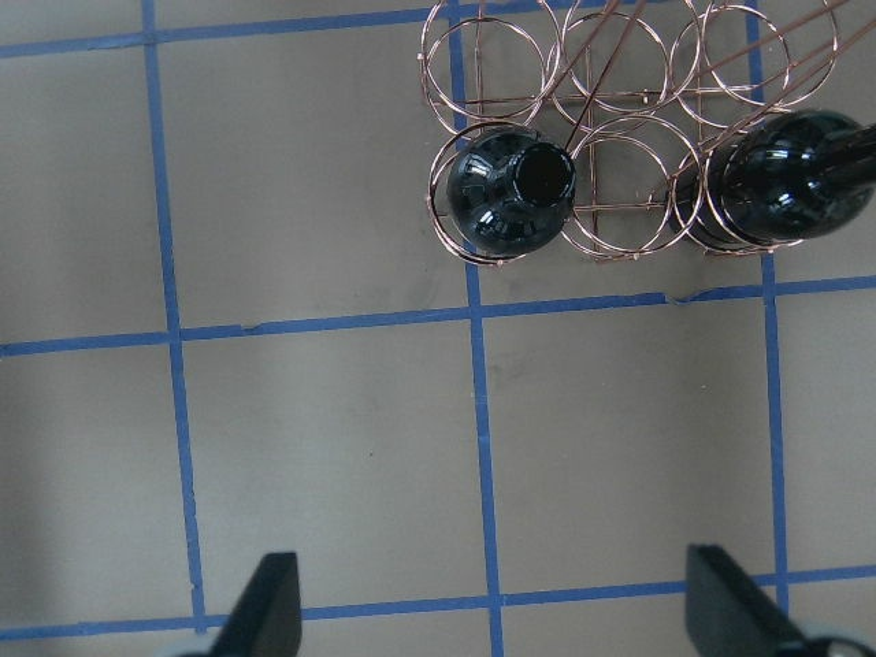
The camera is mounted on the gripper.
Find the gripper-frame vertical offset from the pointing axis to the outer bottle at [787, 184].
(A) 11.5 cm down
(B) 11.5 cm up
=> B
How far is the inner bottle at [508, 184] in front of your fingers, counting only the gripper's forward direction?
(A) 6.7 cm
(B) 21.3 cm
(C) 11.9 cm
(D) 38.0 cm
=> C
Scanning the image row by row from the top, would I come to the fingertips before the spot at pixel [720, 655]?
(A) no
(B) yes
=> B
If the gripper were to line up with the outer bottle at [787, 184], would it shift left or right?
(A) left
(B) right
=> B
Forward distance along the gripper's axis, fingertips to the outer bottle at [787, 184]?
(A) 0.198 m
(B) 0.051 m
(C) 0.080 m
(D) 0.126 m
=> A
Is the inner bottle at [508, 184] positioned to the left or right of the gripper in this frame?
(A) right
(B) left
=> A
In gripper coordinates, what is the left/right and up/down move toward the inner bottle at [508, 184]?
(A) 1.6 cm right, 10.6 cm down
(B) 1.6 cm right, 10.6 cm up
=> B
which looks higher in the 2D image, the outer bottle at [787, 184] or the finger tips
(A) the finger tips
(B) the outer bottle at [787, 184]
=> B
